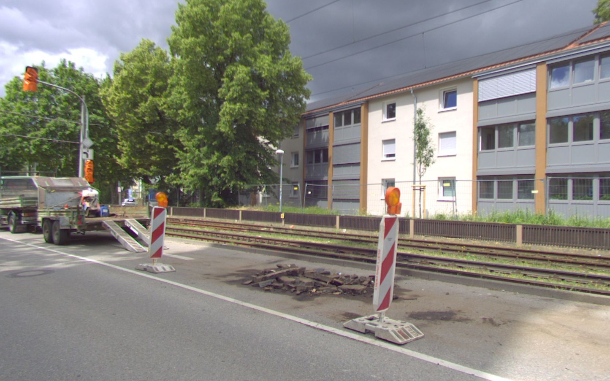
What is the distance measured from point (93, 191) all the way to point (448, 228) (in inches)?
505

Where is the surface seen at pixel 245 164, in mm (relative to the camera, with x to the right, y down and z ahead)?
(-4314, -1873, 31106)

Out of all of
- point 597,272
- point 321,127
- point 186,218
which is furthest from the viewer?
point 321,127

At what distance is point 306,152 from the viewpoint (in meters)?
35.2

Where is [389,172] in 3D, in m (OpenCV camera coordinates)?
(5.71, -1.15, 28.00)

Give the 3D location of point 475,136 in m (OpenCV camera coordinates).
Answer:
(9.24, -2.84, 22.35)

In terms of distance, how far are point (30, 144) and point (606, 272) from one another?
46.2 m

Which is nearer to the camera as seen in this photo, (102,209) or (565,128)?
(102,209)

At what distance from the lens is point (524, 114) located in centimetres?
2026

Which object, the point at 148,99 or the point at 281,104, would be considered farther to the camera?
the point at 148,99

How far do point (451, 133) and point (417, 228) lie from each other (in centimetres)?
1097

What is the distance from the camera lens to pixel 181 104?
3208cm

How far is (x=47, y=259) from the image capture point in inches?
409

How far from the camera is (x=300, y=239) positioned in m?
15.5

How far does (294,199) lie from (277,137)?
6884 millimetres

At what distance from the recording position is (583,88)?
18.1m

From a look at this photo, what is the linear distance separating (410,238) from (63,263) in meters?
11.1

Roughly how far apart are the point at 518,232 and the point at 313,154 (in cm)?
2298

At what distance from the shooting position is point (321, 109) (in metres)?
34.6

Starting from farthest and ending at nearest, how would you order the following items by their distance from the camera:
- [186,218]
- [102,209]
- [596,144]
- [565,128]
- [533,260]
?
1. [186,218]
2. [565,128]
3. [596,144]
4. [102,209]
5. [533,260]

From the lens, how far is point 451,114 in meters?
24.2

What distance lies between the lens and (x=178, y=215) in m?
29.7

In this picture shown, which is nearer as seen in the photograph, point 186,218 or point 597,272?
point 597,272
